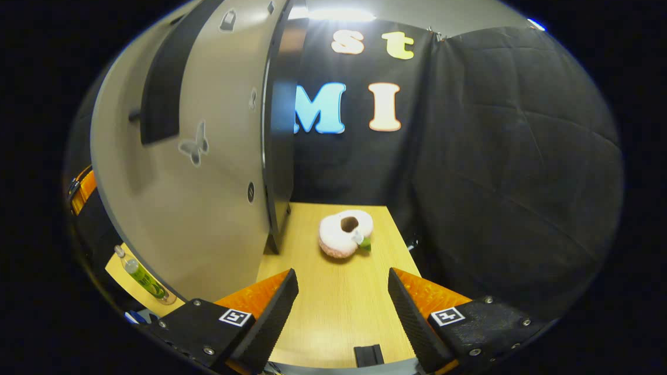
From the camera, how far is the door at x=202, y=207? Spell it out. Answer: sixteen centimetres
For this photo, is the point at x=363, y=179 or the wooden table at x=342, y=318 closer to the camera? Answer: the wooden table at x=342, y=318
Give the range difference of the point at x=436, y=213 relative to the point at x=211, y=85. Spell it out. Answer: sixty-one centimetres
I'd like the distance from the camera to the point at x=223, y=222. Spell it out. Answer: twenty centimetres
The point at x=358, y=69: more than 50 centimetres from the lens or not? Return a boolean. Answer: true
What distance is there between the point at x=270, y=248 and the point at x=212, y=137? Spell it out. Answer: forty-four centimetres
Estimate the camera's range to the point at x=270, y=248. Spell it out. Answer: fifty-one centimetres
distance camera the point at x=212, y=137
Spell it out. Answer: seventeen centimetres
